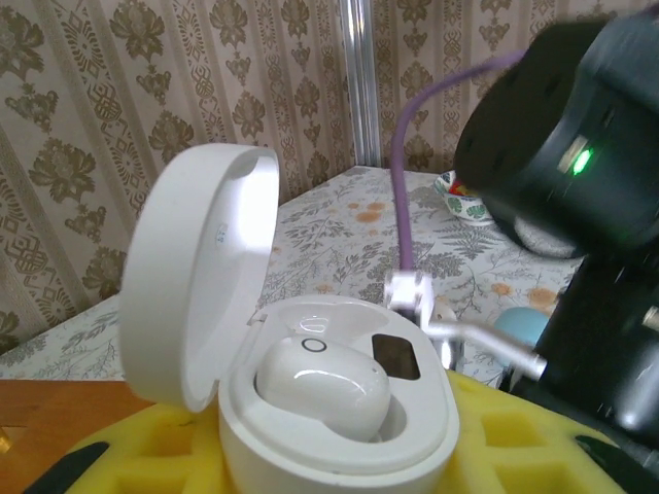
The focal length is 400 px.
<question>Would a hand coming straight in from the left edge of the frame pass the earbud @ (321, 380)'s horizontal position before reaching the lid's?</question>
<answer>no</answer>
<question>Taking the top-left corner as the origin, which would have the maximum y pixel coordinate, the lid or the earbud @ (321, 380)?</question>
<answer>the earbud</answer>
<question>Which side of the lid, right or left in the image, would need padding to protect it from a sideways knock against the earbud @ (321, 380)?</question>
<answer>right</answer>
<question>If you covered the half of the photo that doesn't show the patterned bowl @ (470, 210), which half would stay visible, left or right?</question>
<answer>right</answer>
